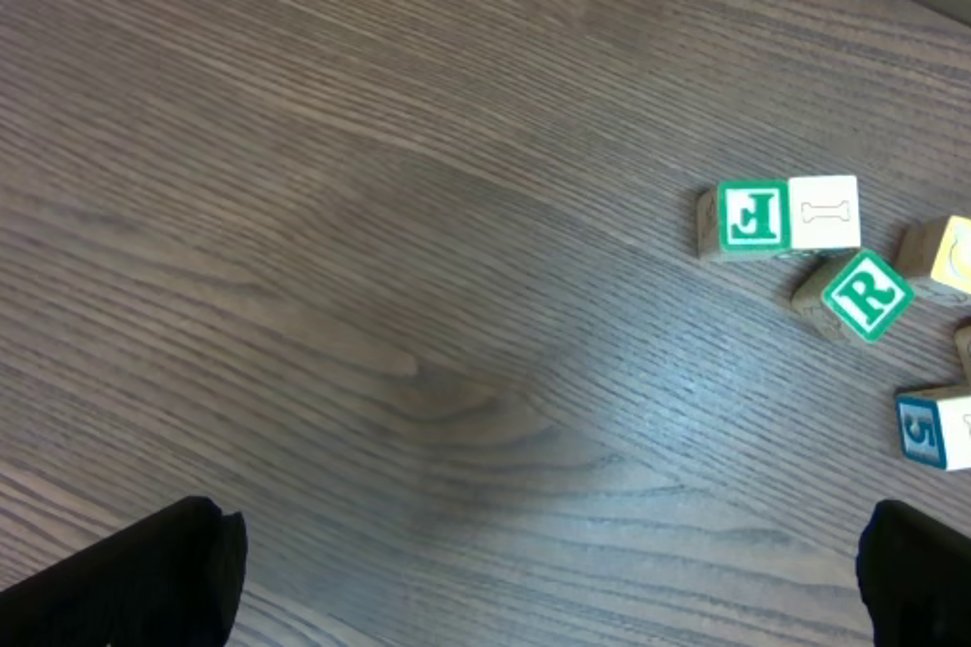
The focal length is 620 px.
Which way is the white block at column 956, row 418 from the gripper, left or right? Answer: right
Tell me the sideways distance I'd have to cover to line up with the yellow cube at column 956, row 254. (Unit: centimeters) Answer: right: 18.1 centimeters
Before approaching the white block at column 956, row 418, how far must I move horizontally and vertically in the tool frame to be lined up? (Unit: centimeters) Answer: right: 17.9 centimeters, down: 7.7 centimeters
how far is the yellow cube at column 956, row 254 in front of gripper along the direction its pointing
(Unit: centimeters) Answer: 17.3 centimeters
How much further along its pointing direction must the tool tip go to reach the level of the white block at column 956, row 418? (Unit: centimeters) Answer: 14.0 centimeters
